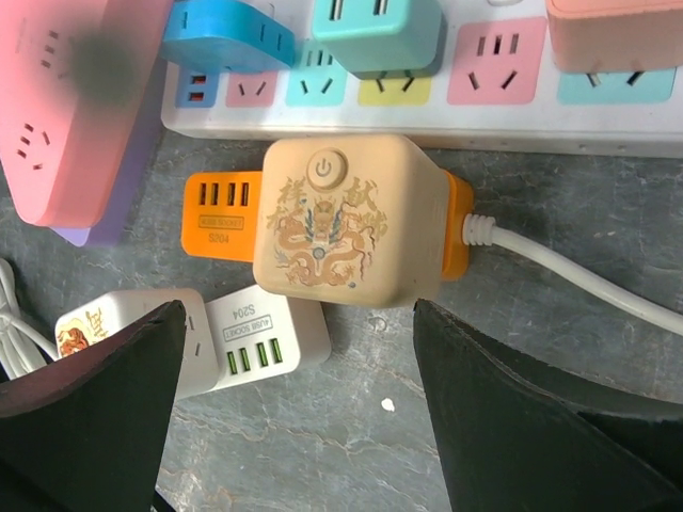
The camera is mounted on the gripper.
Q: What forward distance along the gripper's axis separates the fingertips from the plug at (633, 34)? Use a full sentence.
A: For the fingertips to be even with the plug at (633, 34), the arm must advance 5.5 centimeters.
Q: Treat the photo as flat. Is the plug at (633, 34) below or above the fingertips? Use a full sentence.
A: The plug at (633, 34) appears above the fingertips in the photo.
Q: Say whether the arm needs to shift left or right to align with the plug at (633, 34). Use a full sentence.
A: The side of the gripper that the plug at (633, 34) is on is the right.
